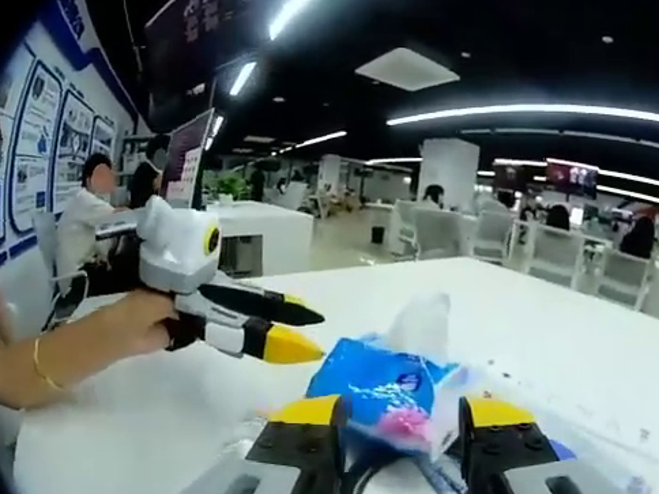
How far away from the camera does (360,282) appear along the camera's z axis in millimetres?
653

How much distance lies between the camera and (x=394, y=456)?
0.600ft

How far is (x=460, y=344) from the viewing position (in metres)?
0.37

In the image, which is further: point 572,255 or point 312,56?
point 312,56

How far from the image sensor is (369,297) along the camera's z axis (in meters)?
0.56

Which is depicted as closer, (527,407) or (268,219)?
(527,407)

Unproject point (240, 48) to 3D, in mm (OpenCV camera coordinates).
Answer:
(-250, -480, 564)

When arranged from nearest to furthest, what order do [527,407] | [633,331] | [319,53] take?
1. [527,407]
2. [633,331]
3. [319,53]

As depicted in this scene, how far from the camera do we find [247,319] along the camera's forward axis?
0.23m

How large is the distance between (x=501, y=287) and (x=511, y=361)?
38.1 centimetres

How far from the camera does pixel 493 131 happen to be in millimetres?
4286

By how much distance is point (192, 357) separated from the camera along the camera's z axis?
324 mm

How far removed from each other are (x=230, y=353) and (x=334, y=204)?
202.60 inches

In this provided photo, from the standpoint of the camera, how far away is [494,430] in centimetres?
5.9

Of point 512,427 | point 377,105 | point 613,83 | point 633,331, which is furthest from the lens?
point 377,105

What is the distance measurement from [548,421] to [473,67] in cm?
385.8

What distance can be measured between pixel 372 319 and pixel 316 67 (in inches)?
163.60

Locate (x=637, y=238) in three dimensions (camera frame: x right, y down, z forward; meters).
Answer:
(2.400, -0.140, 1.309)

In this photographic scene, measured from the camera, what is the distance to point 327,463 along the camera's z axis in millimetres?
65

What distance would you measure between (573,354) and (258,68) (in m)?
4.67

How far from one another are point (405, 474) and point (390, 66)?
395.3 cm

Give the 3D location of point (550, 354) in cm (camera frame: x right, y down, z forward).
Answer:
(32.0, 15.9, 31.3)

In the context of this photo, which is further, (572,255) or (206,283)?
(572,255)
